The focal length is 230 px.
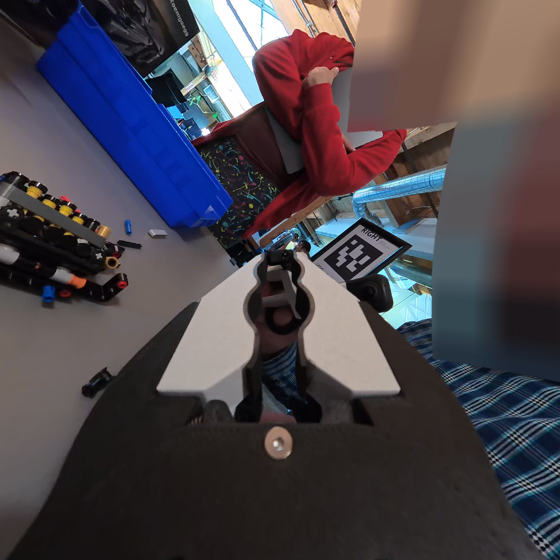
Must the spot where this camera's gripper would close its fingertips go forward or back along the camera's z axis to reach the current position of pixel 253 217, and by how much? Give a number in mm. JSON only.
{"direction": "forward", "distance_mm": 590}

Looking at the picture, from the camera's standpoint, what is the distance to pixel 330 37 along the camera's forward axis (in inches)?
25.35

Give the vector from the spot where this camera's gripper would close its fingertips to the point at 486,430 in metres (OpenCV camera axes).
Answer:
(0.165, 0.135, 0.035)

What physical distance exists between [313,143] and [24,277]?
646 mm

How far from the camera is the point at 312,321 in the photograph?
0.278 feet

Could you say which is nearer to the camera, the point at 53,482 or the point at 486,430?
the point at 53,482

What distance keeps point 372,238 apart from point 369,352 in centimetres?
81.9

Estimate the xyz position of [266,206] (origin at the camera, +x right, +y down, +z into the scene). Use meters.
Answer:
(-0.043, -0.230, 0.733)

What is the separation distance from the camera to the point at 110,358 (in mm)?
147

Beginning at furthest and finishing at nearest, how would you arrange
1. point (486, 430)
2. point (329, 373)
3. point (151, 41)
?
1. point (151, 41)
2. point (486, 430)
3. point (329, 373)

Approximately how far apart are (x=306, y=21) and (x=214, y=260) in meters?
4.773

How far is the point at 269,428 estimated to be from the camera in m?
0.051

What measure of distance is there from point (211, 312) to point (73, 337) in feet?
0.345

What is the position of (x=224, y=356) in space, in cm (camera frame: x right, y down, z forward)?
(-1.7, 2.3, 7.2)

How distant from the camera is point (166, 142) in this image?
345 mm

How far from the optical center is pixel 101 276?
18.3cm

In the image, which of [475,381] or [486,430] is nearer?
[486,430]

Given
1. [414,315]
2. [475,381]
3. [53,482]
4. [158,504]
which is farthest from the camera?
[414,315]

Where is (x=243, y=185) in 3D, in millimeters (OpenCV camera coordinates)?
(-112, -289, 716)

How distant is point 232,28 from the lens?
15.591 feet

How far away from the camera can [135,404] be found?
0.060 meters

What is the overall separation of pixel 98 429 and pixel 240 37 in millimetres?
6962

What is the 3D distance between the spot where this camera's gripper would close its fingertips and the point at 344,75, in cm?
70.4

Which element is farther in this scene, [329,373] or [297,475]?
[329,373]

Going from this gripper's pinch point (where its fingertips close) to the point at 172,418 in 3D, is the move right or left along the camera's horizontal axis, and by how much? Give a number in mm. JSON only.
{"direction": "left", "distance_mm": 26}

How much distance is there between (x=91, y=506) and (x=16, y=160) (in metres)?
0.258

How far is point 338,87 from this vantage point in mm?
612
